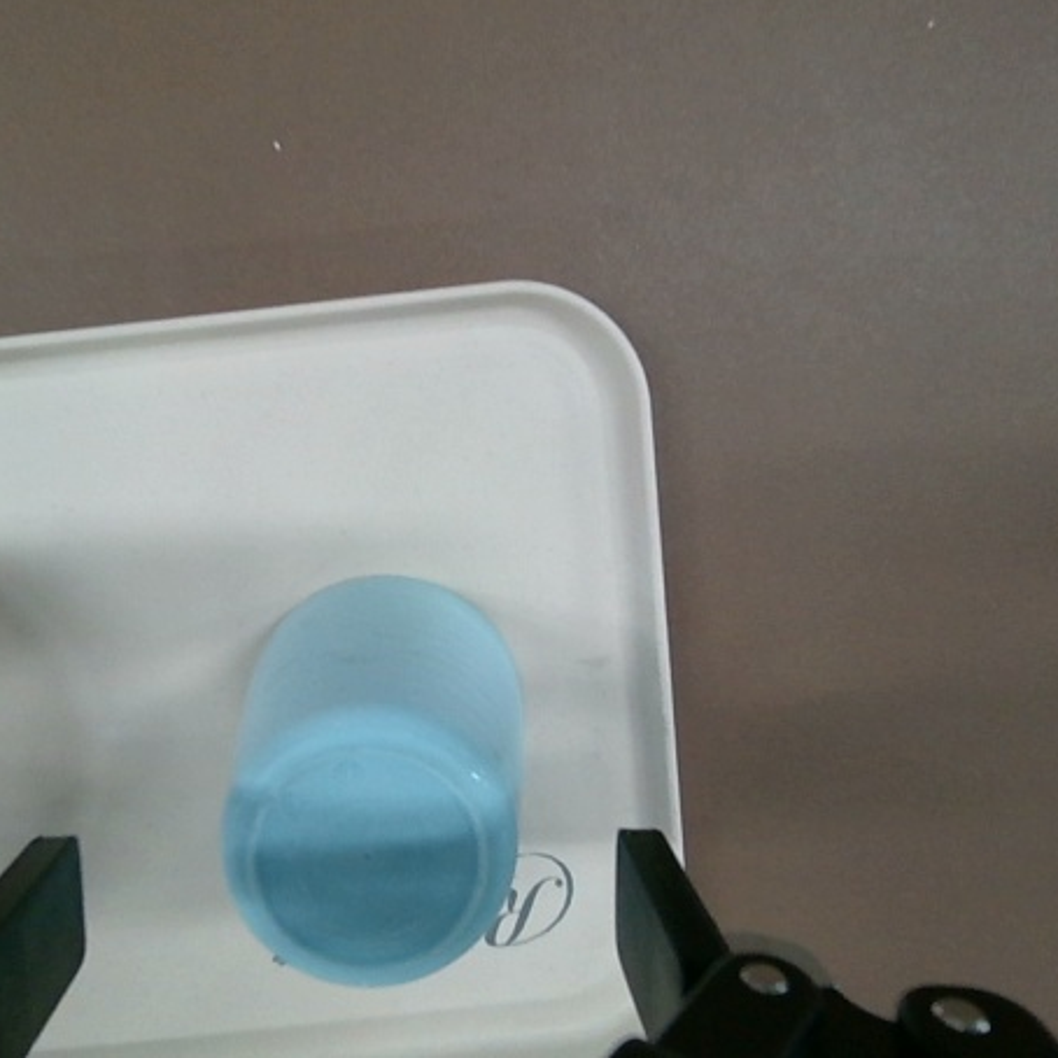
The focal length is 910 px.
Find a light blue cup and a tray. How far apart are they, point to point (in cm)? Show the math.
Light blue cup: at (369, 830), depth ≈ 15.9 cm
Tray: at (80, 520), depth ≈ 24.3 cm
Gap in the image plane ≈ 9.8 cm
Depth gap = 24.3 - 15.9 = 8.4 cm
Total distance = √(gap in the image plane² + depth gap²) = √(9.8² + 8.4²) = 12.9 cm
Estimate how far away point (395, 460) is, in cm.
24.1
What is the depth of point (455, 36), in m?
0.23
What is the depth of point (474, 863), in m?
0.16
